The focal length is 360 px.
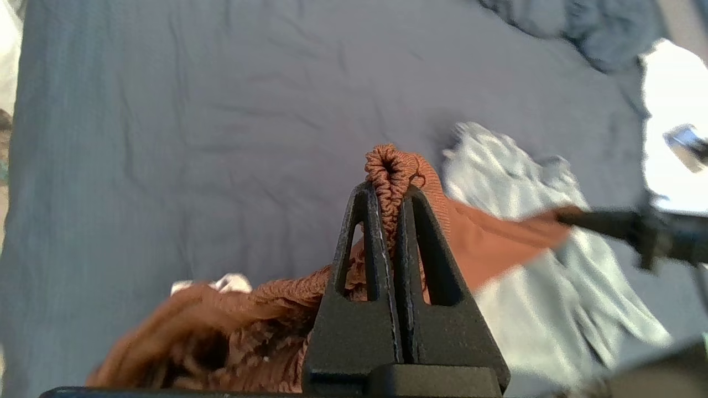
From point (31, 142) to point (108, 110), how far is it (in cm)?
9.1

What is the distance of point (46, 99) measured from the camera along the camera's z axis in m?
0.446

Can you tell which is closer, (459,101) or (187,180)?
(187,180)

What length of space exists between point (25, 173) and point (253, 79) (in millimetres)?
312

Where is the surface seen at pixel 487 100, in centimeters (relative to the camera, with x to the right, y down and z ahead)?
(29.7, -22.7, 79.1)

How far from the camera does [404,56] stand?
0.715 meters

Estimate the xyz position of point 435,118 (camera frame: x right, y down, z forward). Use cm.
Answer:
(16.1, -16.6, 70.3)

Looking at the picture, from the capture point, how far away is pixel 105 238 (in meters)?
0.425

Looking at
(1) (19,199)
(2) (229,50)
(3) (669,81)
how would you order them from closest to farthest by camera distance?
(1) (19,199) → (2) (229,50) → (3) (669,81)

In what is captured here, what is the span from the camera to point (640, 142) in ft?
3.315

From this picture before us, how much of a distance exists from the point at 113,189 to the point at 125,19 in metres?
0.250

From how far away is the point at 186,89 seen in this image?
1.678 feet

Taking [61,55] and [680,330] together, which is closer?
[61,55]

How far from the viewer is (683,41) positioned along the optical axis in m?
1.252

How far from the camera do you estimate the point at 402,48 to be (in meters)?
0.719

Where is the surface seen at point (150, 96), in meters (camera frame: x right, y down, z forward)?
(-0.275, -0.146, 0.488)

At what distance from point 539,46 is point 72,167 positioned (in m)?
1.070

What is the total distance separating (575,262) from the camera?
2.261ft

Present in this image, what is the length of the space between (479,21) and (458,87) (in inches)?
9.37

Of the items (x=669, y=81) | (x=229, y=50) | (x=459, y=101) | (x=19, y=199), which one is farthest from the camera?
(x=669, y=81)

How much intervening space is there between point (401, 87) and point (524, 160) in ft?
0.912

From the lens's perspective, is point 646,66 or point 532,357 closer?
point 532,357

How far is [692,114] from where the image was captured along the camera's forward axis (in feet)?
3.500
